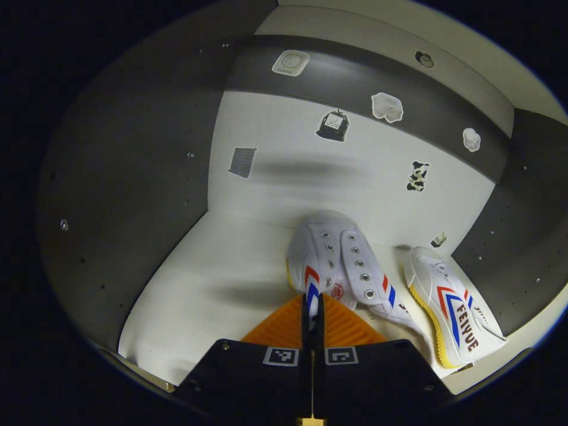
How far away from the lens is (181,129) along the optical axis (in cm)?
15.4

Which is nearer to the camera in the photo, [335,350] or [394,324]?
[335,350]

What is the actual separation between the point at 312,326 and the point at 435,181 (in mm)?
269

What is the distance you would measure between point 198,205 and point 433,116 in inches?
13.76

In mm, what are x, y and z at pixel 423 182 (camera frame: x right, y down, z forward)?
(199, -52, 215)

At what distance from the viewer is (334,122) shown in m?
0.188

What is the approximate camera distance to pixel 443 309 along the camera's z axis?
12.6 cm

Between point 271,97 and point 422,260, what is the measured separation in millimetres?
316

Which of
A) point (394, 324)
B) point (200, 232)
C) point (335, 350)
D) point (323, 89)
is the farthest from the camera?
point (200, 232)

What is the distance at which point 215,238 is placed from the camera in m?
0.246

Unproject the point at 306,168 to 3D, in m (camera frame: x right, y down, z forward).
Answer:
(0.027, -0.063, 0.229)

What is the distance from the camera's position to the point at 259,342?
0.076 metres

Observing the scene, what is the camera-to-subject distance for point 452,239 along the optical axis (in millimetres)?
271

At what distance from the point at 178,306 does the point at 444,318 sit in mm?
278

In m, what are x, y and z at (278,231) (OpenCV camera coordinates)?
(-0.009, 0.031, 0.284)

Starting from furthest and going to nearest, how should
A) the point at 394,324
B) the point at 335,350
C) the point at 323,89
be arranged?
the point at 323,89 → the point at 394,324 → the point at 335,350

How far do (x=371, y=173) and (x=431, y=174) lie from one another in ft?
0.315

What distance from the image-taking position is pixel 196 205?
9.65 inches

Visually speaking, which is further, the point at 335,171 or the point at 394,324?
the point at 335,171

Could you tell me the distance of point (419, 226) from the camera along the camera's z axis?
264 millimetres

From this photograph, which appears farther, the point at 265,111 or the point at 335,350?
the point at 265,111

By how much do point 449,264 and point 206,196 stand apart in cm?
47.2

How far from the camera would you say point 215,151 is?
23.0 cm
